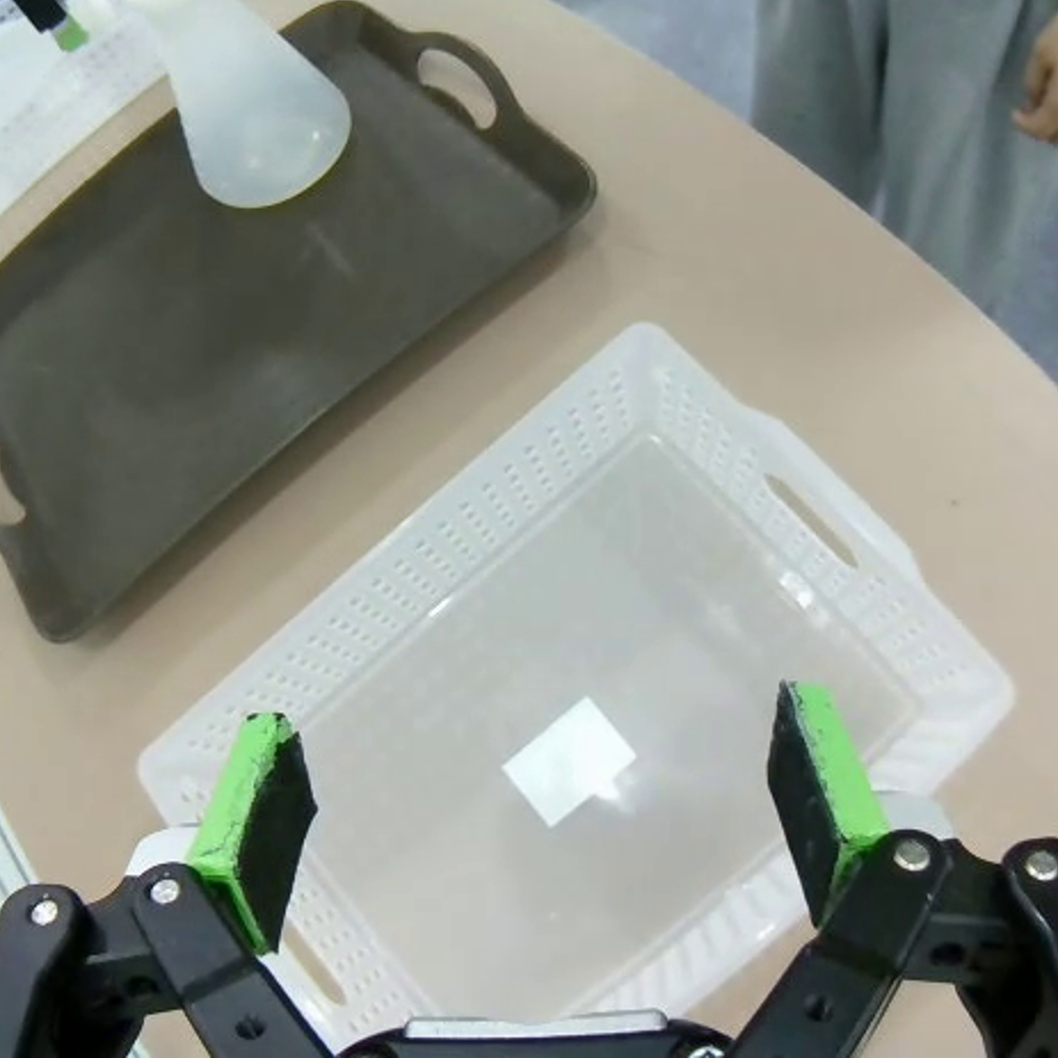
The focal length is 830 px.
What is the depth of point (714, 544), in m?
0.379
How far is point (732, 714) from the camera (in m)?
0.358
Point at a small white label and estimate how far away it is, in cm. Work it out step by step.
Location: (572, 766)
Opposite edges: (529, 800), (615, 729)
Size in pixels = sqrt((615 - 529)^2 + (800 - 729)^2) = 112 px
Physical size ≈ 5.1 cm
Distance = focal length * physical size / size in pixels = 830 * 5.1 / 112 = 37.8 cm
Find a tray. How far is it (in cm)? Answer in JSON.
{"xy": [165, 337], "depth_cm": 46.3}
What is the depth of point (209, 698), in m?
0.321
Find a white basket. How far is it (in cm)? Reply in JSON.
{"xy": [684, 583], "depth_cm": 37.7}
